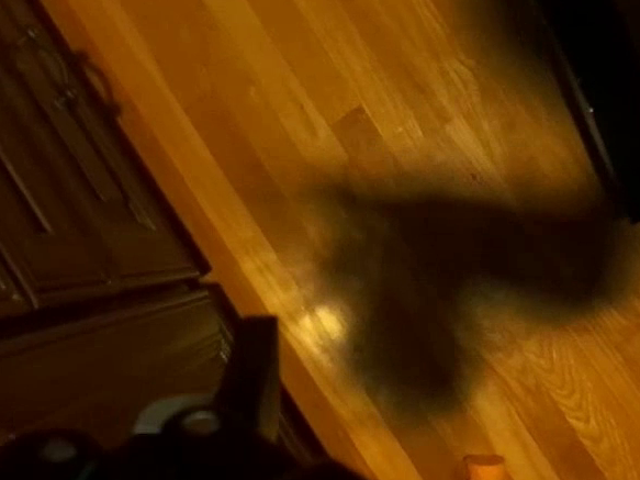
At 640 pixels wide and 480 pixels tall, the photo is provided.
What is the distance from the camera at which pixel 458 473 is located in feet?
3.529

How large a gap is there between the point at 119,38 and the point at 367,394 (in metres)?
0.597

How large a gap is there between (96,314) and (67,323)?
0.060 metres

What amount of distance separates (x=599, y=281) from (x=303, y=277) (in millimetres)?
394

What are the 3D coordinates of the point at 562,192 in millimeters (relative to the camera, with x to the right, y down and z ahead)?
(319, -62, 1056)

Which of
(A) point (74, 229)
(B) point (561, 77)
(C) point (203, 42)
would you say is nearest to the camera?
(A) point (74, 229)

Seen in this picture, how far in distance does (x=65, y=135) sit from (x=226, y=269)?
1.109 ft

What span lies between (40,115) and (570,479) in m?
0.793

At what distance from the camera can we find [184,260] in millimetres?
987

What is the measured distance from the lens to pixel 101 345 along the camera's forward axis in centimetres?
62.8

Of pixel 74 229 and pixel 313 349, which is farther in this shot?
pixel 313 349

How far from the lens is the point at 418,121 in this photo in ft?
3.537

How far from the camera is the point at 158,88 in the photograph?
1123 millimetres

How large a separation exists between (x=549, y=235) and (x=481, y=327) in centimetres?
15.2

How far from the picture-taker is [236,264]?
1115 millimetres

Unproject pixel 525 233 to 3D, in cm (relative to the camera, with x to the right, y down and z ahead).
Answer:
(27.2, -0.9, 106.3)

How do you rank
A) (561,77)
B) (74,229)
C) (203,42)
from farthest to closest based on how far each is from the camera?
(203,42), (561,77), (74,229)

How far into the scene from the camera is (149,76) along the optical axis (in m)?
1.124

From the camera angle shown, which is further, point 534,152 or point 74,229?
point 534,152

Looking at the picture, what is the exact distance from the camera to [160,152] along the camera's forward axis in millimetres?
1126

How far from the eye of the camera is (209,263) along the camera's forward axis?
1117 mm

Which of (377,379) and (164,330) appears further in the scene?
(377,379)

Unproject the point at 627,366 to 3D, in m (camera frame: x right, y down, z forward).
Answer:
(0.405, 0.167, 1.049)
